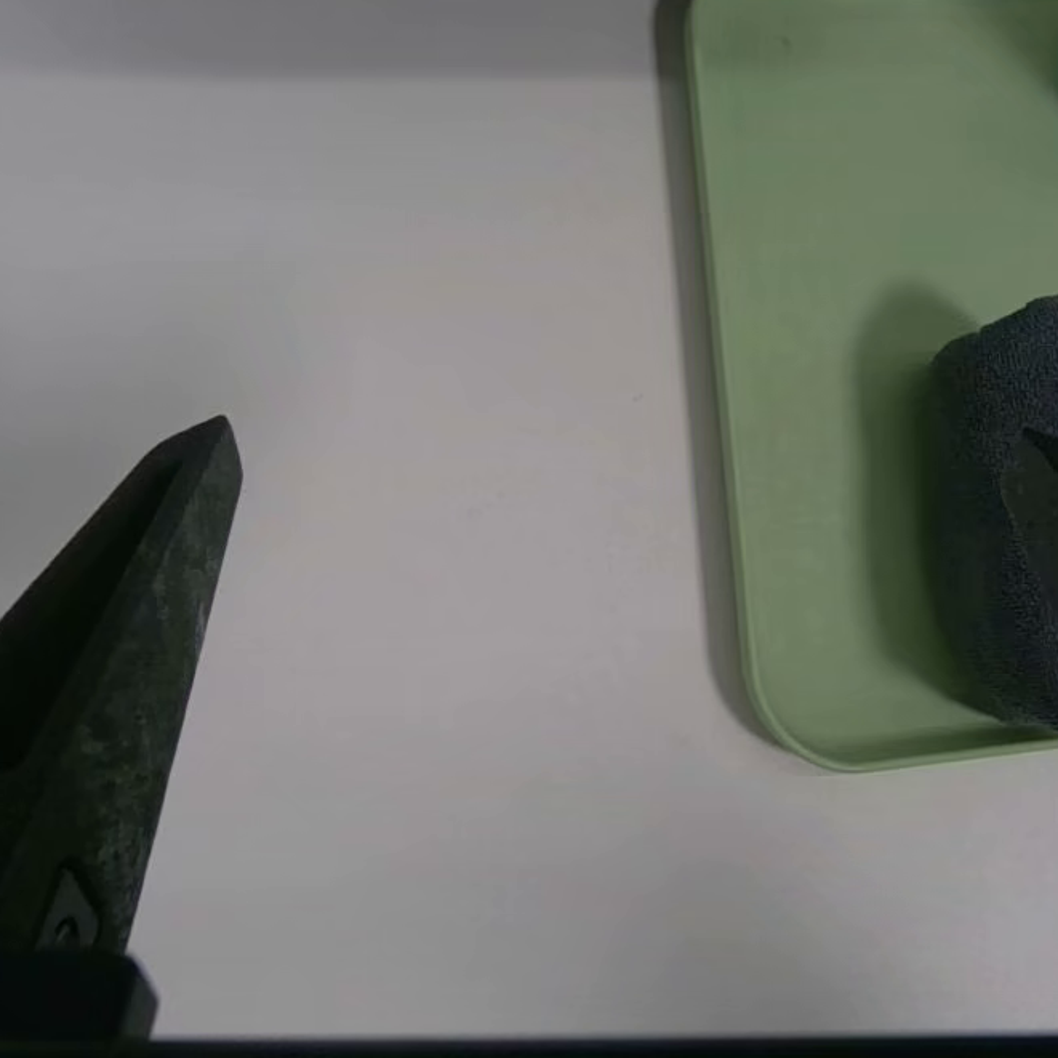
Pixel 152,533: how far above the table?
19.6 centimeters
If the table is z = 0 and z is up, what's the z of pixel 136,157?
0.0 centimeters
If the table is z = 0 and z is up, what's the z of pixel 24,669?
21.0 centimeters
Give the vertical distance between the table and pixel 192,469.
18.7 centimeters
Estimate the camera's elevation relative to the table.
30.1 centimeters
